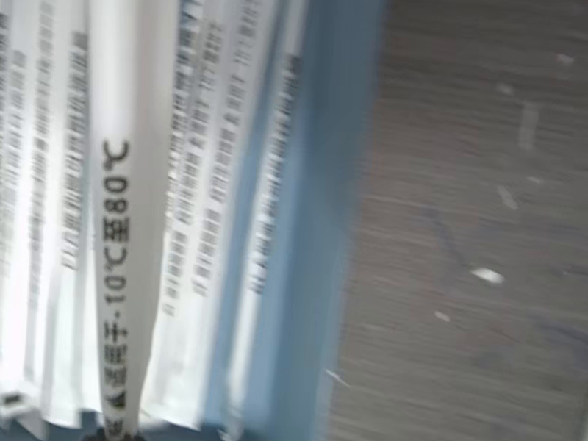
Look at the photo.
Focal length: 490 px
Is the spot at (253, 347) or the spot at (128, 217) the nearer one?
the spot at (128, 217)
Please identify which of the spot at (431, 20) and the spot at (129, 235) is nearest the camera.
the spot at (129, 235)
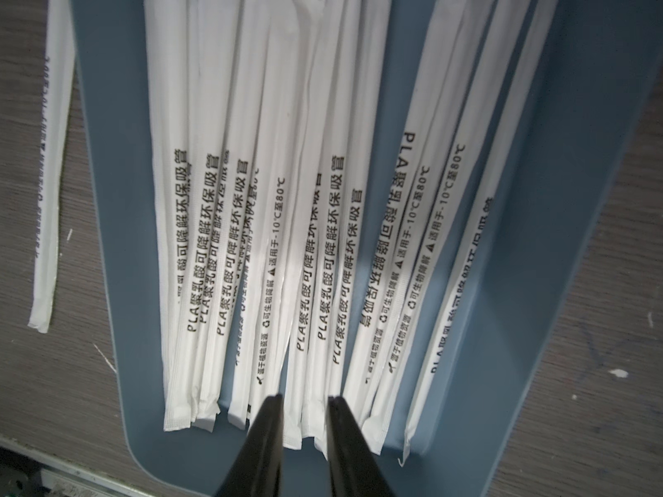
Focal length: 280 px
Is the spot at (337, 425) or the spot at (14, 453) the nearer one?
the spot at (337, 425)
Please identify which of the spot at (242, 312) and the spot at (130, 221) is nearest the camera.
the spot at (130, 221)
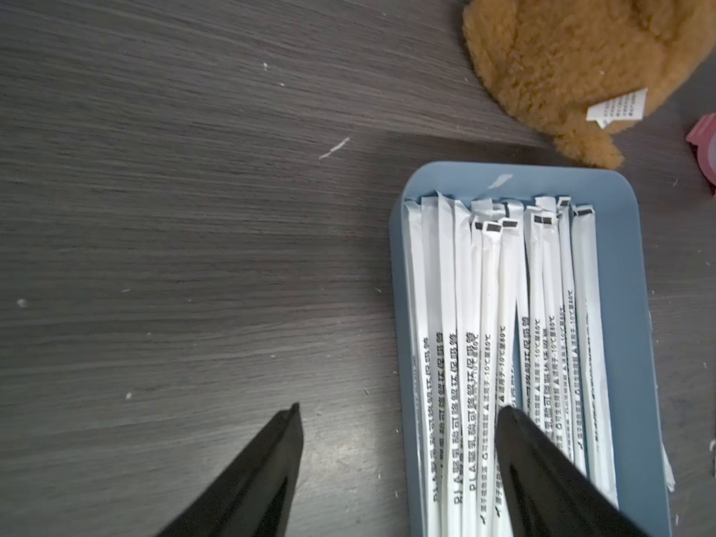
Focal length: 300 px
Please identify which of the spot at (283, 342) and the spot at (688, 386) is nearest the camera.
the spot at (283, 342)
